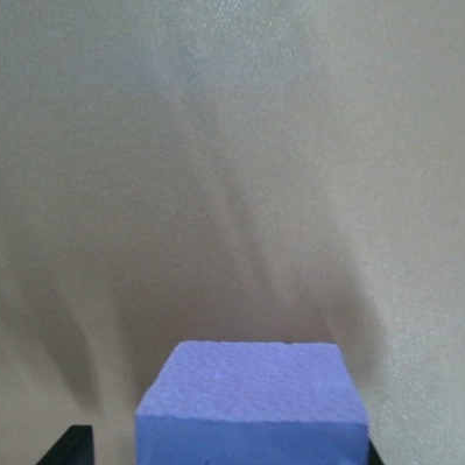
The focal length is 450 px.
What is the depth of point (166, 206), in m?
0.160
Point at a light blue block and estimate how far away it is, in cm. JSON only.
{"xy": [252, 428], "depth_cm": 10.6}
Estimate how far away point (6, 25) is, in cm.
15.3
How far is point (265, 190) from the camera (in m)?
0.158
